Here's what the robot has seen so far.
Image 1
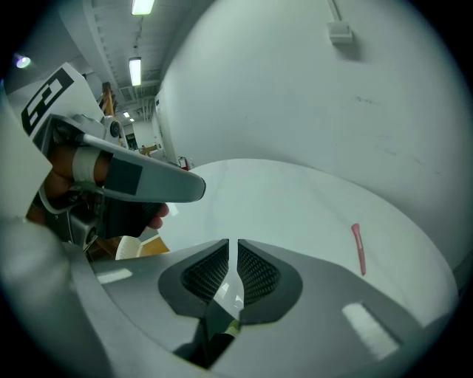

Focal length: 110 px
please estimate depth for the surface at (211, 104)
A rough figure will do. 81 centimeters
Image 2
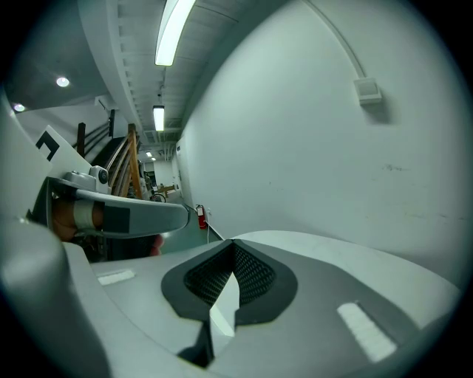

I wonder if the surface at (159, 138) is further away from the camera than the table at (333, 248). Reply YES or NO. YES
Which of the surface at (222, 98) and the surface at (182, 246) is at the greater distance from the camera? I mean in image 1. The surface at (222, 98)
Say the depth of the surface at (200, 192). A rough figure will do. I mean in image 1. 10 centimeters
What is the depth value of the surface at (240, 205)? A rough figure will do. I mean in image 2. 97 centimeters
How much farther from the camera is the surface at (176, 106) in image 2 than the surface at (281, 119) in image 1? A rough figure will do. 150 centimeters
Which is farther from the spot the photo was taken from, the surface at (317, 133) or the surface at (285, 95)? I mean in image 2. The surface at (285, 95)
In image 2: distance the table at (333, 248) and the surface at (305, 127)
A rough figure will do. 52 centimeters
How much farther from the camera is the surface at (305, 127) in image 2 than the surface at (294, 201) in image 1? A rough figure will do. 13 centimeters
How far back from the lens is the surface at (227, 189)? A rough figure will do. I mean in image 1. 35 centimeters
